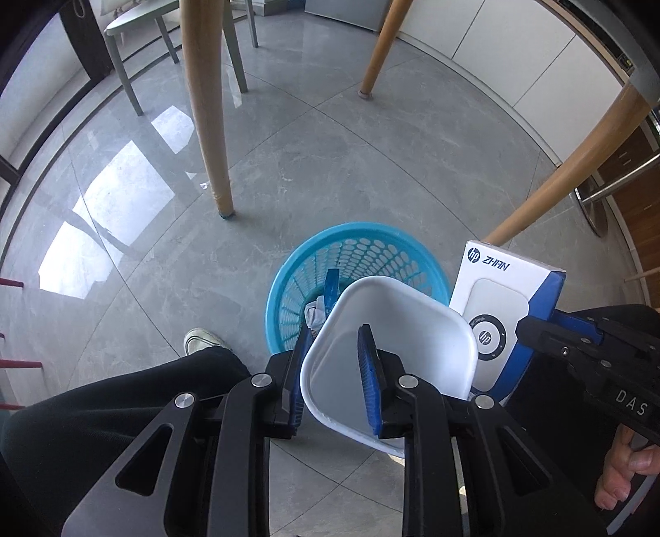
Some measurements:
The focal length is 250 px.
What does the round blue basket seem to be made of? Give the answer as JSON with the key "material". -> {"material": "plastic"}
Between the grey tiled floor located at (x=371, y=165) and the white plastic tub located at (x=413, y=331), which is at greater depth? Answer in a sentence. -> Ranking the grey tiled floor located at (x=371, y=165) and the white plastic tub located at (x=413, y=331) by depth, the farther comes out as the grey tiled floor.
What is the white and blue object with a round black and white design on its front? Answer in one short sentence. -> It is a product box with an HP logo on it.
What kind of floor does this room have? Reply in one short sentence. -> The floor is covered in shiny grey tiles.
